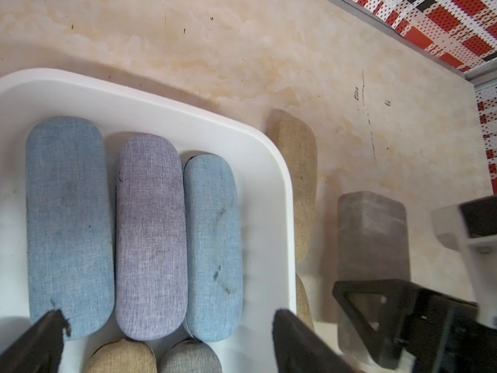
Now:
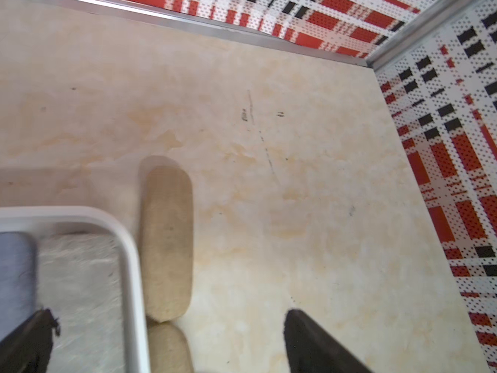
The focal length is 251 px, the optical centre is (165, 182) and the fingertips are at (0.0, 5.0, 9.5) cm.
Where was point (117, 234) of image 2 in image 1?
[277, 162]
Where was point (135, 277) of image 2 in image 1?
[289, 205]
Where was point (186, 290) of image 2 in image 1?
[307, 239]
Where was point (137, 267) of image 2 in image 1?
[291, 196]
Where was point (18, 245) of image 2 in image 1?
[171, 151]
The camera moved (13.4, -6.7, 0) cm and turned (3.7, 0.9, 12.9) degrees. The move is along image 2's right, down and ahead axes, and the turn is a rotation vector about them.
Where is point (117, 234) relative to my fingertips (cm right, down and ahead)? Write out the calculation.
Match in image 1: (277, 162)
Lens distortion: small
With the camera's turn undone = (277, 162) rotated by (-3.7, -0.9, -12.9) degrees = (266, 154)
Disparity in x = 266 - 117 = 149 px
Pixels from centre = 266 - 165 = 101 px
Depth = (focal length * move right - pixels from centre * move ahead) / disparity = (251 * 13.4 - 101 * 0) / 149 = (3363.4 - 0) / 149 = 3363.4 / 149 = 22.6 cm
Right of the camera ~ -4.3 cm
Down from the camera ~ 4.4 cm
From the fingertips = (right, down, depth) - fingertips = (-4.3, 4.4, 22.6) - (0.0, 5.0, 9.5) = (-4.3, -0.6, 13.1) cm
Would closing now pinch that exact spot? no
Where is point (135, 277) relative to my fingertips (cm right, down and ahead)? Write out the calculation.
Match in image 1: (289, 205)
Lens distortion: small
With the camera's turn undone = (289, 205) rotated by (-3.7, -0.9, -12.9) degrees = (288, 193)
Disparity in x = 288 - 135 = 153 px
Pixels from centre = 288 - 165 = 123 px
Depth = (focal length * move right - pixels from centre * move ahead) / disparity = (251 * 13.4 - 123 * 0) / 153 = (3363.4 - 0) / 153 = 3363.4 / 153 = 22.0 cm
Right of the camera ~ -2.6 cm
Down from the camera ~ 7.8 cm
From the fingertips = (right, down, depth) - fingertips = (-2.6, 7.8, 22.0) - (0.0, 5.0, 9.5) = (-2.6, 2.8, 12.5) cm
Would closing now pinch that exact spot? no
